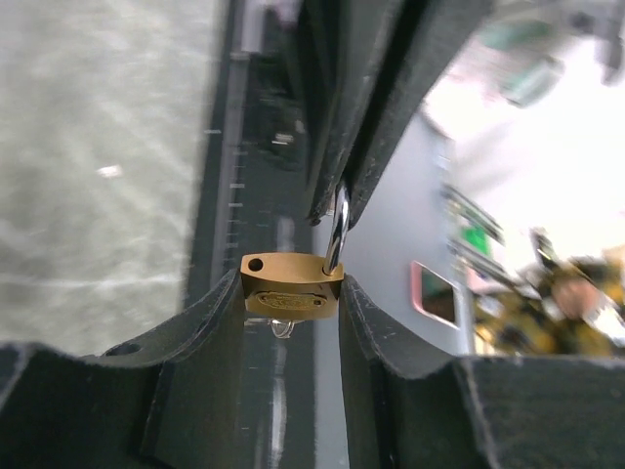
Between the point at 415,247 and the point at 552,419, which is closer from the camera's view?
the point at 552,419

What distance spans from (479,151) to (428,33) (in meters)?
1.292

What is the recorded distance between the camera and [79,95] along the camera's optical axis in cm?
28.6

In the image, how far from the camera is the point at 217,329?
0.296ft

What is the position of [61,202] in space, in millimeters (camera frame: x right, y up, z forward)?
(-172, 24, 261)

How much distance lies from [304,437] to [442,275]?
1.412 ft

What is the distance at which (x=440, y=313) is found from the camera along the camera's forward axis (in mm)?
636

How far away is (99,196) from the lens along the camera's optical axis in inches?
11.05

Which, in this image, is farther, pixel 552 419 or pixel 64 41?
pixel 64 41

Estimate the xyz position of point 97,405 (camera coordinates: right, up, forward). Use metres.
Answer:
(-0.026, -0.021, 0.046)

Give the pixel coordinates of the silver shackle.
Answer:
(337,230)

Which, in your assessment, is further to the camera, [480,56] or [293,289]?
[480,56]

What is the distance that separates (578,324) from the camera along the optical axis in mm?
907

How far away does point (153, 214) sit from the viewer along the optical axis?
309 mm

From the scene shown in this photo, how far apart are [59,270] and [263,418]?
20.7 centimetres

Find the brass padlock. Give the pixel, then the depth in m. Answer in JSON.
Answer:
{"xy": [289, 286], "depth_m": 0.136}

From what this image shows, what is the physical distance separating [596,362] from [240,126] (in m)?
0.403

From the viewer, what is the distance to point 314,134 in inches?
4.62

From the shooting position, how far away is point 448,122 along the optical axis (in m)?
0.799
